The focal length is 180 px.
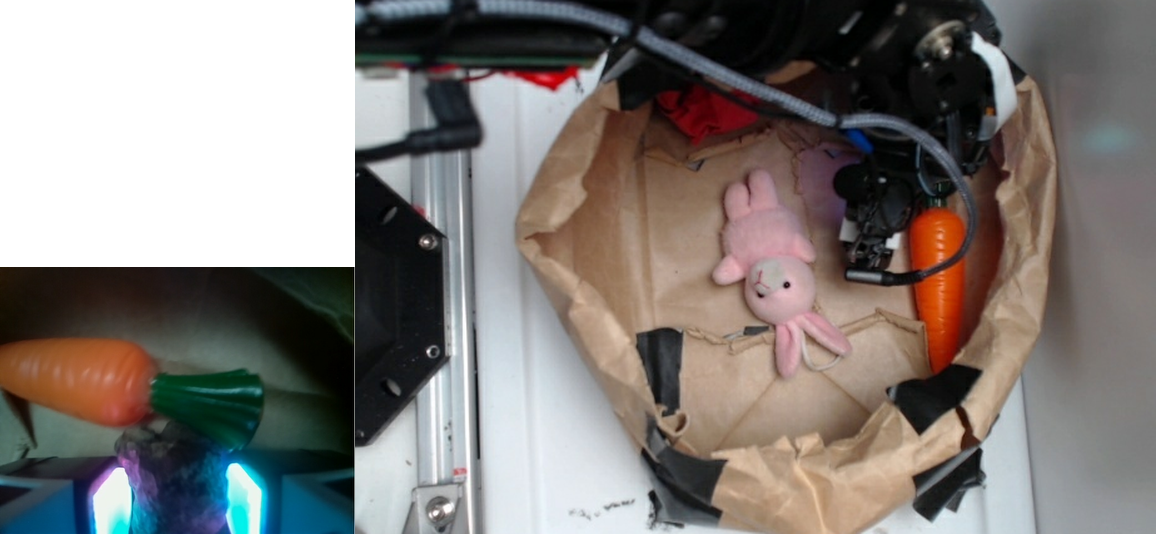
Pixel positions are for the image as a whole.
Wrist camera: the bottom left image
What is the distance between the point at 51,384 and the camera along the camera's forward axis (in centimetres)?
5.0

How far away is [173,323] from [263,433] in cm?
4.9

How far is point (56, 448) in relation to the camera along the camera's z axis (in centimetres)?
7.3

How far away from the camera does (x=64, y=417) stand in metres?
0.074

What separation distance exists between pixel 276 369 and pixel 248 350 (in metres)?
0.012

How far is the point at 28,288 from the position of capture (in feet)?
0.200

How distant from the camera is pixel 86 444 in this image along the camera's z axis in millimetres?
72

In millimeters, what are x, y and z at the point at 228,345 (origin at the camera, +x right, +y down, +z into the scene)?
(20, -19, 61)

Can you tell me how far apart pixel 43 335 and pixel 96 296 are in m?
0.027

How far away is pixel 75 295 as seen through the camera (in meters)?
0.061

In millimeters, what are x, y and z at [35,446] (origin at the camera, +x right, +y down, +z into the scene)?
(-57, 18, 74)

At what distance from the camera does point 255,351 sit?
0.060 meters

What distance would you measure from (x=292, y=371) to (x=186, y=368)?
3.6cm

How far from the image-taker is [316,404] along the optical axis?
2.37 inches
